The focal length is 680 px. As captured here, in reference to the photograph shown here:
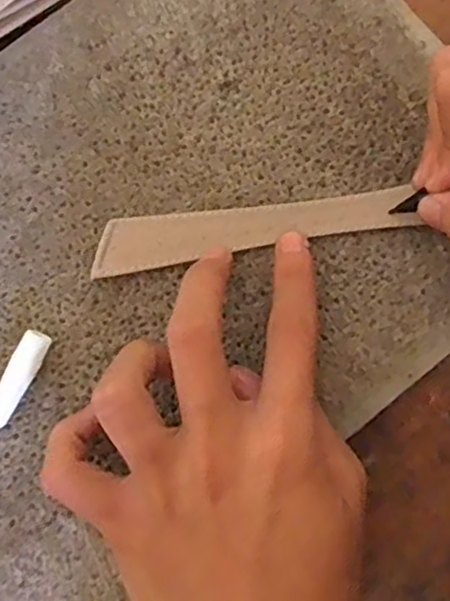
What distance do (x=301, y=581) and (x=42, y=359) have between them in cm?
12.4

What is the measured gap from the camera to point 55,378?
0.921 feet

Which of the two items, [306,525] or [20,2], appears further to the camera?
[20,2]

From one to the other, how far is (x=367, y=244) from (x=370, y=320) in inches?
1.23

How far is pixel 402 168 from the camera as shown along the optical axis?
27.8 cm

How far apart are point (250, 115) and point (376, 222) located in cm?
7.1

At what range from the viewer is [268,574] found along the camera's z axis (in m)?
0.231

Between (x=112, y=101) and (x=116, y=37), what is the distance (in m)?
0.030

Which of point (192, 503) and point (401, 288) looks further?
point (401, 288)

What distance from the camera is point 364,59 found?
28.2cm

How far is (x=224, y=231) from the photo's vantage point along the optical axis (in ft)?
0.911

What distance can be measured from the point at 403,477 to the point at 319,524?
0.068 m

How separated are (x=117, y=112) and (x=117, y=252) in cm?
6.2

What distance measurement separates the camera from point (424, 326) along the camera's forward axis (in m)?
0.271

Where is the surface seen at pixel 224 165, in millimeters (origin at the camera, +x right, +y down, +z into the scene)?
(0, -58, 285)

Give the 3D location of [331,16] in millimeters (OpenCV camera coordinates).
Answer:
(47, -125, 284)

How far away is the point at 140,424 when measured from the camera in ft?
0.778

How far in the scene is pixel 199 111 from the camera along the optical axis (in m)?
0.287

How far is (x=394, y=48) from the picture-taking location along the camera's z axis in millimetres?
282

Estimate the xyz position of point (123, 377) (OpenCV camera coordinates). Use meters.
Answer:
(-0.033, 0.024, 0.238)
